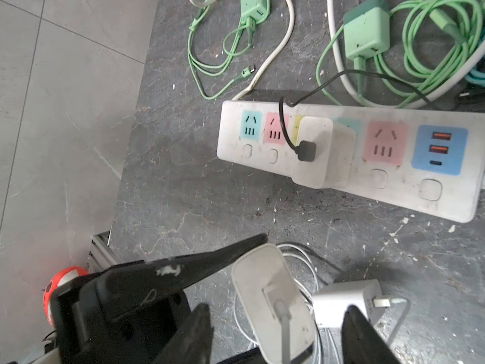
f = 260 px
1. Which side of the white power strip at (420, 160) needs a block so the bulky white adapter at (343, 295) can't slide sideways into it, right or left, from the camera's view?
left
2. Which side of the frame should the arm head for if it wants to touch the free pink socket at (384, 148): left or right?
right
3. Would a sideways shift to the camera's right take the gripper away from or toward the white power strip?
toward
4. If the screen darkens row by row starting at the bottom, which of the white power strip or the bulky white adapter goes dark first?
the bulky white adapter
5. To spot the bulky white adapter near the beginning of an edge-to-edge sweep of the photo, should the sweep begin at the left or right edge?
right
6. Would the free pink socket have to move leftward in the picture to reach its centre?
yes
